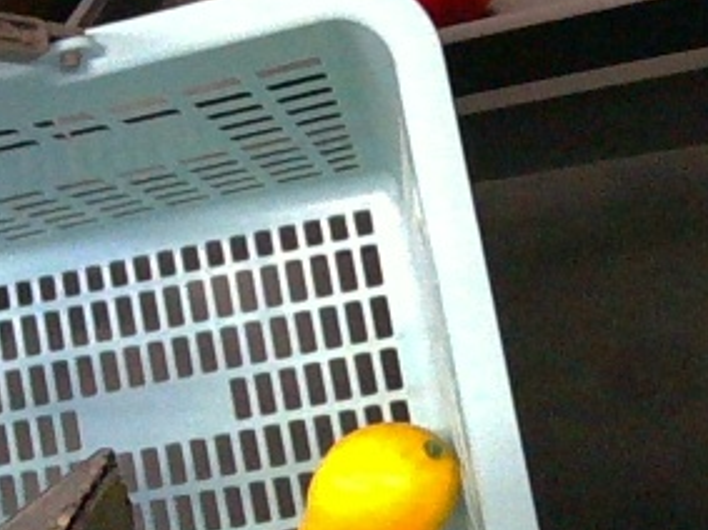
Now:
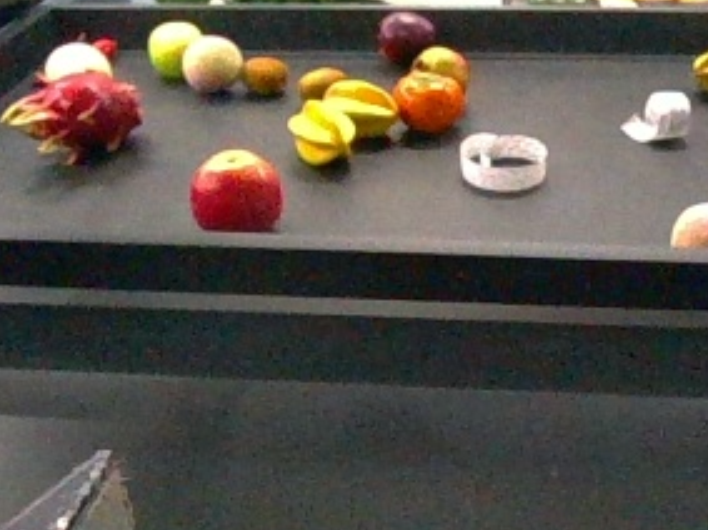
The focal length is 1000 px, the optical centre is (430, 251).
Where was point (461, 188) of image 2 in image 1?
out of view
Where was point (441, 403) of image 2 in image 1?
[706, 162]
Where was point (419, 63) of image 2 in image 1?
out of view
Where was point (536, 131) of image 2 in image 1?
out of view
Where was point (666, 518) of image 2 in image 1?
out of view
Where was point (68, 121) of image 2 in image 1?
out of view
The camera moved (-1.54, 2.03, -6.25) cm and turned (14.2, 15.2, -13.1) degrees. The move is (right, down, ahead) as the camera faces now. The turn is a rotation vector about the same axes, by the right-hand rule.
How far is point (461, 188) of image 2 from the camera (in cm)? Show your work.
Same point in image 1: out of view, so can't triangulate
Estimated depth ≈ 111.7 cm
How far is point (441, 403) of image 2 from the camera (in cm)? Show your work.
Same point in image 1: (706, 162)
Lens distortion: small
Without the rotation = (706, 162) rotated by (-14.2, -15.2, 13.1) degrees = (421, 443)
Shift in y = 443 − 403 = 40 px
Pixels from centre = 443 − 251 = 192 px
Depth = (focal length × move down − pixels from centre × move ahead) / shift = (1000 × 2.03 − 192 × (-6.25)) / 40 = (2030 − (-1200)) / 40 = 3230 / 40 = 80.8 cm
